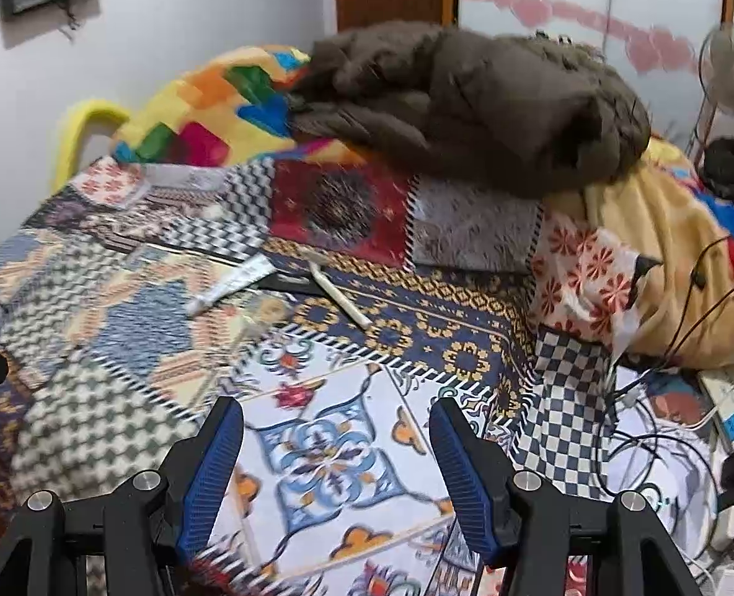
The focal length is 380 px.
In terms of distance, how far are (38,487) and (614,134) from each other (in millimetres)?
690

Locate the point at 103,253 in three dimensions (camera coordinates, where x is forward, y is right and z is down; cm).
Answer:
(43.3, -36.0, -6.5)

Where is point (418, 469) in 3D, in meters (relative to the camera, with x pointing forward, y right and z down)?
(0.250, 0.038, 0.120)

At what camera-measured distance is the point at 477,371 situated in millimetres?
309

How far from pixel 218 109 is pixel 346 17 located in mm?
2275

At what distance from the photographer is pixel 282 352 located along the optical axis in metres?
0.322

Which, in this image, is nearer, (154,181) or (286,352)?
(286,352)

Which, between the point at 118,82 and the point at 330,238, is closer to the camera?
the point at 330,238

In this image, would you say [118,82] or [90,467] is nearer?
[90,467]

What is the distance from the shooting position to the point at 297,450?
0.852 feet

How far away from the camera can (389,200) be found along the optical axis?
461mm

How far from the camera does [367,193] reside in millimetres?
475

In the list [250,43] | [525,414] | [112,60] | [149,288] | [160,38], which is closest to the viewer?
[525,414]

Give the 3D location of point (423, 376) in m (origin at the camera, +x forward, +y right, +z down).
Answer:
(0.306, 0.046, 0.063)

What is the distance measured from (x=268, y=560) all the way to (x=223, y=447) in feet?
0.568

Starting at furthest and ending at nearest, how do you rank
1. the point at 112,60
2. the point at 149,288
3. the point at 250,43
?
the point at 250,43 > the point at 112,60 > the point at 149,288

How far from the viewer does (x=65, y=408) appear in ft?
0.864

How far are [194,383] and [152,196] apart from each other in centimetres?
49.1

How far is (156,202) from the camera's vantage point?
1.993ft

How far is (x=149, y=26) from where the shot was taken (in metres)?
1.064

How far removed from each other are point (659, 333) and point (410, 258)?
1.148ft

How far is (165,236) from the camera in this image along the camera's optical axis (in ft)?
1.486

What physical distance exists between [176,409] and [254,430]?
0.072 metres
